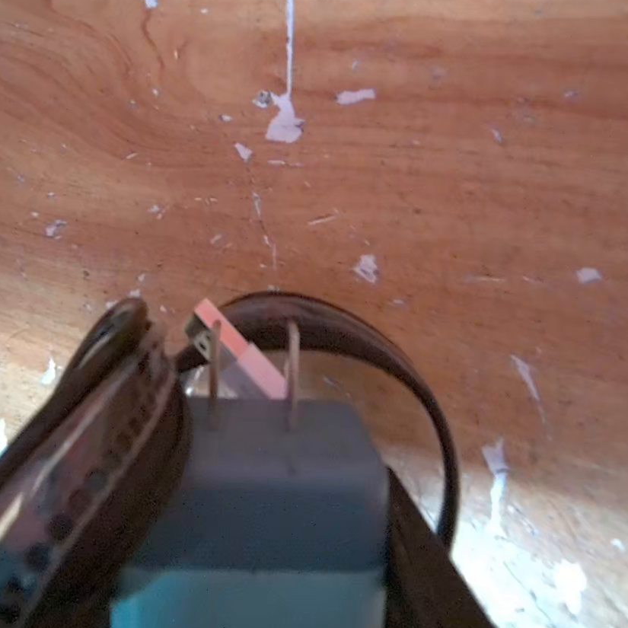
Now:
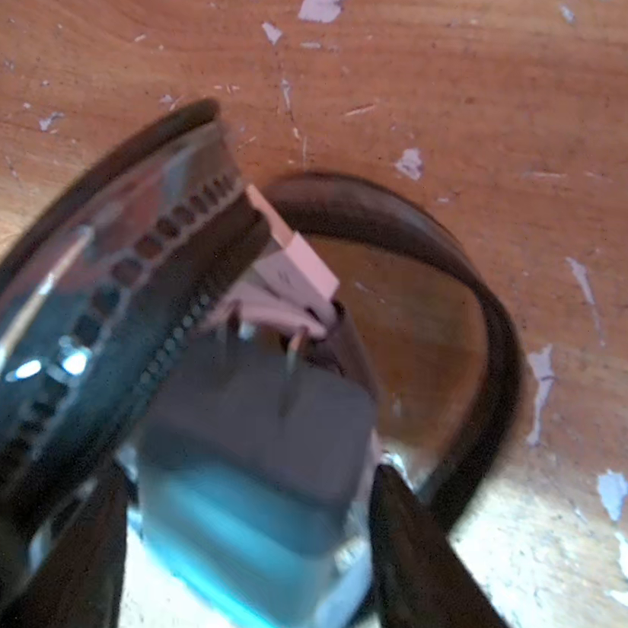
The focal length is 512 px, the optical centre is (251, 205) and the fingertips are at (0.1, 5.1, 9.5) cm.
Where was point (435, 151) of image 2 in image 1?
[388, 256]
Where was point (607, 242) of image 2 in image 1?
[547, 342]
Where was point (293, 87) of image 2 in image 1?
[263, 199]
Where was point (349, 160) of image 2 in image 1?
[314, 265]
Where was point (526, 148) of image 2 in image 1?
[468, 254]
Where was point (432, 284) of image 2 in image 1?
[389, 383]
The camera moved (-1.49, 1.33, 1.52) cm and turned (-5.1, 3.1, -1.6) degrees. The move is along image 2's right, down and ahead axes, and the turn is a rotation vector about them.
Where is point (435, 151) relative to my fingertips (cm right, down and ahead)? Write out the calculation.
Same point in image 1: (388, 256)
Lens distortion: small
Without the rotation = (388, 256) rotated by (5.1, -3.1, 1.6) degrees = (357, 213)
Disparity in x = 357 - 435 = -78 px
Pixels from centre = 357 - 251 = 106 px
Depth = (focal length × move right - pixels from centre × move ahead) / disparity = (512 × (-1.49) - 106 × 1.52) / (-78) = (-762.88 - 161.12) / (-78) = -924 / (-78) = 11.8 cm
Right of the camera = (x - centre x) × depth / focal length = (435 - 251) × 11.8 / 512 = 4.2 cm
Down from the camera = (y - centre y) × depth / focal length = (151 - 205) × 11.8 / 512 = -1.2 cm
Offset = (right, down, depth) - fingertips = (4.2, -1.2, 11.8) - (0.1, 5.1, 9.5) = (4.1, -6.3, 2.3) cm
Would closing now pinch that exact spot? no
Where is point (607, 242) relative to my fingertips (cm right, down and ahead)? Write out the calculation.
Same point in image 1: (547, 342)
Lens distortion: small
Without the rotation = (547, 342) rotated by (5.1, -3.1, 1.6) degrees = (503, 298)
Disparity in x = 503 - 607 = -104 px
Pixels from centre = 503 - 251 = 252 px
Depth = (focal length × move right - pixels from centre × move ahead) / disparity = (512 × (-1.49) - 252 × 1.52) / (-104) = (-762.88 - 383.04) / (-104) = -1145.92 / (-104) = 11.0 cm
Right of the camera = (x - centre x) × depth / focal length = (607 - 251) × 11.0 / 512 = 7.6 cm
Down from the camera = (y - centre y) × depth / focal length = (242 - 205) × 11.0 / 512 = 0.8 cm
Offset = (right, down, depth) - fingertips = (7.6, 0.8, 11.0) - (0.1, 5.1, 9.5) = (7.5, -4.3, 1.5) cm
Would closing now pinch that exact spot? no
